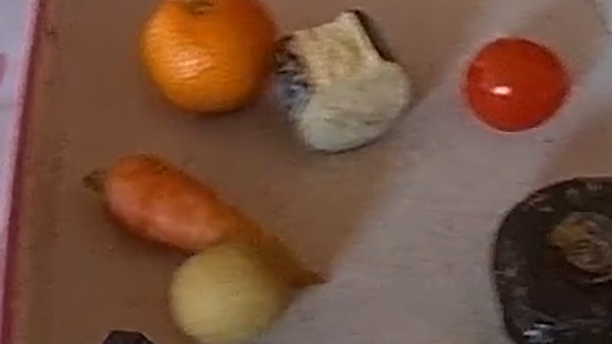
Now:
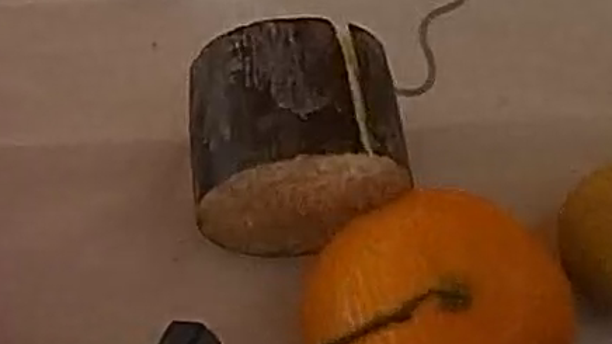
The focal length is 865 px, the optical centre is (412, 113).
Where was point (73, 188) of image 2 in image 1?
out of view
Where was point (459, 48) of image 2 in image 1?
out of view
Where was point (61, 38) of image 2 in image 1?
out of view
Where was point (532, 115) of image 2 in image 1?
out of view
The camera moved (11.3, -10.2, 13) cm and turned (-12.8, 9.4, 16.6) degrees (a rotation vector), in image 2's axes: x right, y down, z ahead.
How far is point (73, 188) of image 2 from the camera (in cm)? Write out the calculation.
In image 1: out of view, so can't triangulate
Estimated depth ~ 15.1 cm
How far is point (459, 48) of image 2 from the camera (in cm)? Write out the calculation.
In image 1: out of view, so can't triangulate
Estimated depth ~ 17.4 cm
